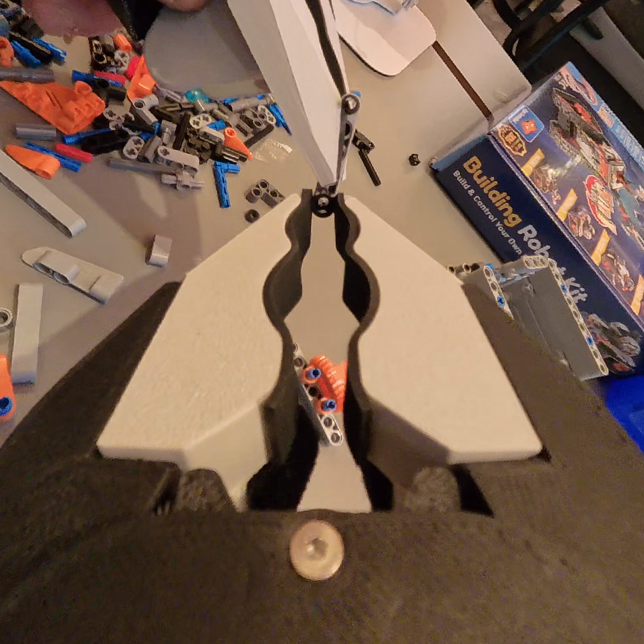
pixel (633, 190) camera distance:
43.7 centimeters
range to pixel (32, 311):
17.8 centimeters
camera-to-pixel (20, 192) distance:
18.9 centimeters
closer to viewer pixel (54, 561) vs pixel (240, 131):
pixel (54, 561)
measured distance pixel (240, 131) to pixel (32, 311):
16.0 centimeters
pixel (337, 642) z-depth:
5.0 centimeters
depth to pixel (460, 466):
6.7 centimeters
